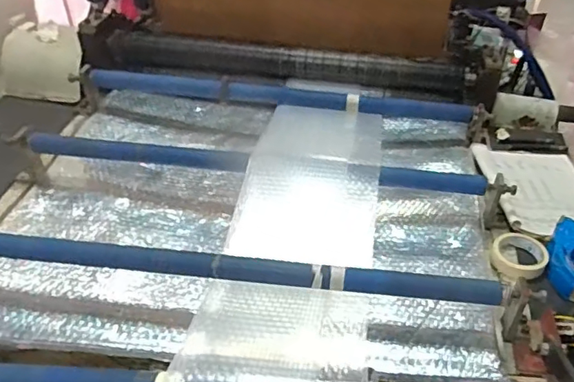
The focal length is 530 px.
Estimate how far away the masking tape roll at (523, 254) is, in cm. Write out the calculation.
Endpoints: (489, 256), (548, 256)
True size ≈ 10.3 cm
Size in the image = 548 - 489 = 59 px
Depth = focal length * true size / size in the image = 530 * 10.3 / 59 = 92.5 cm
